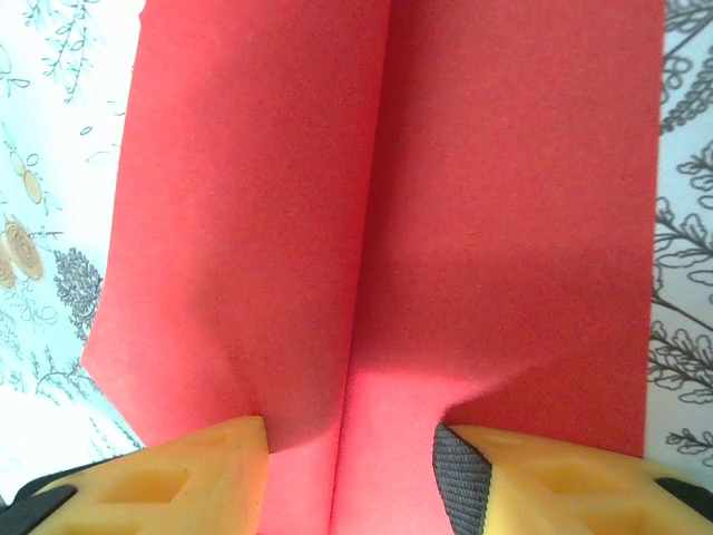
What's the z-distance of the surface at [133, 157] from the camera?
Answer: roughly 7.7cm
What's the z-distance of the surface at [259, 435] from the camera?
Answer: roughly 8.5cm
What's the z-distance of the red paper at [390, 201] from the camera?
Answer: roughly 6.9cm
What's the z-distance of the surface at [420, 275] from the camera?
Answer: roughly 7.1cm
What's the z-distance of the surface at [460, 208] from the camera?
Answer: roughly 6.3cm
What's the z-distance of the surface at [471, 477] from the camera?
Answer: roughly 7.4cm
